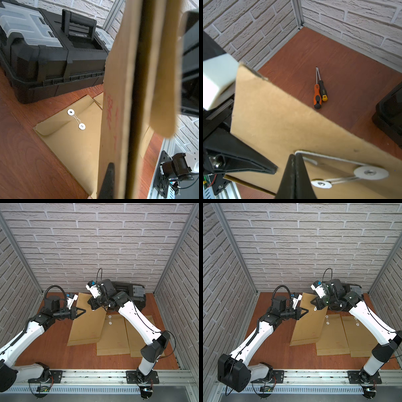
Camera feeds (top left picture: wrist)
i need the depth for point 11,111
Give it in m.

0.349m

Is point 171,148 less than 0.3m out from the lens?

Nope

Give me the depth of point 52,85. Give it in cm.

34.1cm

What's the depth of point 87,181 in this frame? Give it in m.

0.326m

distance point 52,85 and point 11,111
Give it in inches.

5.1in

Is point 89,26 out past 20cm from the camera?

Yep

